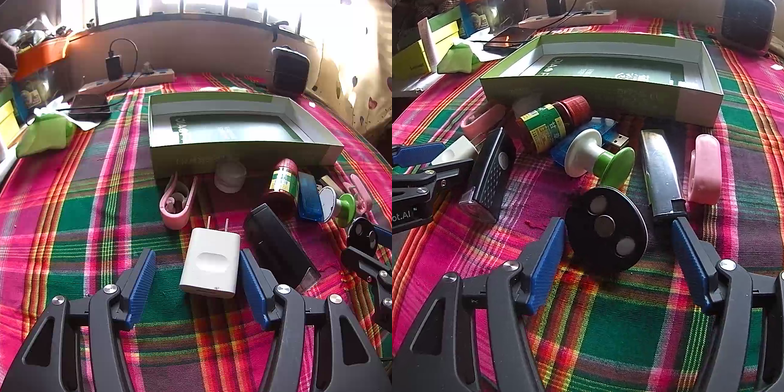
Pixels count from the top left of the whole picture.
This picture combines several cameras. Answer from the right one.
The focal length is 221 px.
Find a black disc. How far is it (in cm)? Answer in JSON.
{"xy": [607, 234], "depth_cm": 10.5}
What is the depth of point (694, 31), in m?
0.416
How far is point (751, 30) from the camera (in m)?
0.299
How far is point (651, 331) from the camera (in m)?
0.086
